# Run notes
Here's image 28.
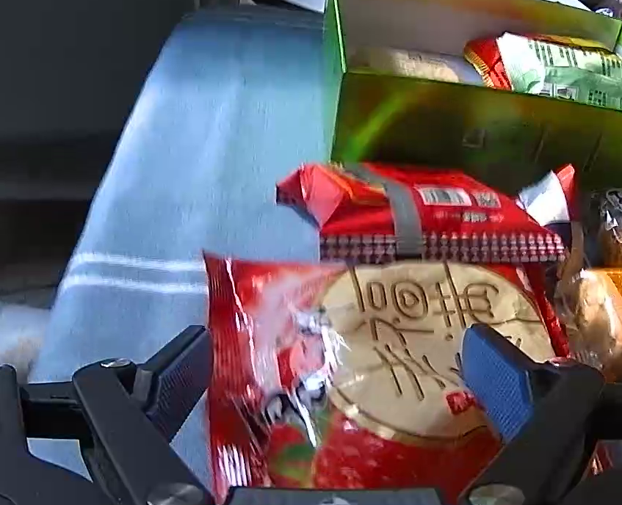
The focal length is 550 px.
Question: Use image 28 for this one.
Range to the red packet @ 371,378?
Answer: roughly 131 millimeters

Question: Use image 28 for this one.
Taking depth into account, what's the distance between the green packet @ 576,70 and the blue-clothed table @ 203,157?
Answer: roughly 226 millimeters

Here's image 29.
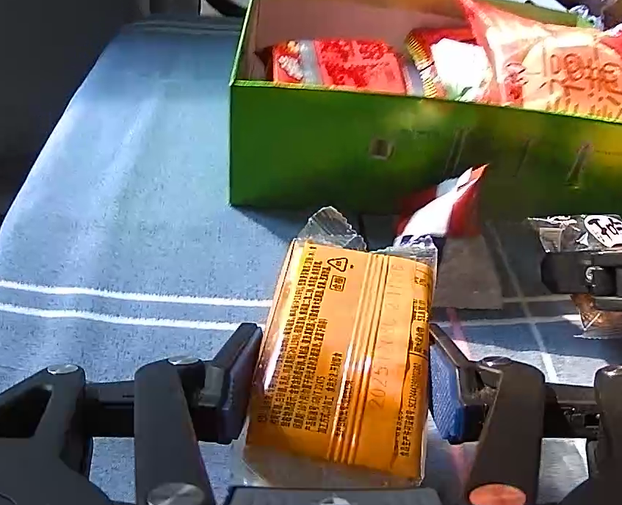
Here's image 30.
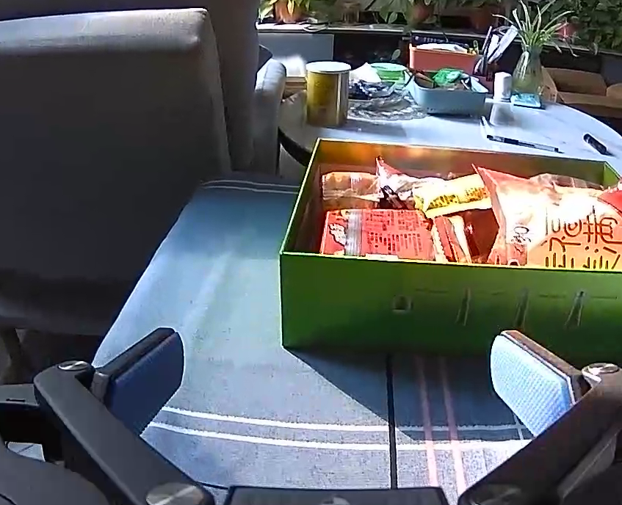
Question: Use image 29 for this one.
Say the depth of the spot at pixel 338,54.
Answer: roughly 273 millimeters

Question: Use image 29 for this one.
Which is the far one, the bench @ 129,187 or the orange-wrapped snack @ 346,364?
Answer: the bench

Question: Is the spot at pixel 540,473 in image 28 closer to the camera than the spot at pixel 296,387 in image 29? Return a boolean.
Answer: true

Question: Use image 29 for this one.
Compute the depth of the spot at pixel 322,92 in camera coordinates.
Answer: roughly 218 millimeters

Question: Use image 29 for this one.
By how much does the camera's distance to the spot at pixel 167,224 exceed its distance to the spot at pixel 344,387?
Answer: roughly 124 millimeters

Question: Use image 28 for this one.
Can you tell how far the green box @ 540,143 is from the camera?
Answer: roughly 251 millimeters

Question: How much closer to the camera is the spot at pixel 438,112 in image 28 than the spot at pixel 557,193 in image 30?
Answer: 67 millimeters

